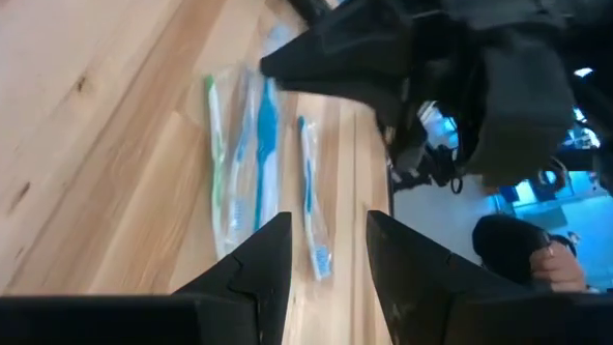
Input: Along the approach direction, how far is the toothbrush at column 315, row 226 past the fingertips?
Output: 214 mm
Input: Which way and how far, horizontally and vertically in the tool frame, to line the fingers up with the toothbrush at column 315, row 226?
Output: right by 3 mm and down by 130 mm
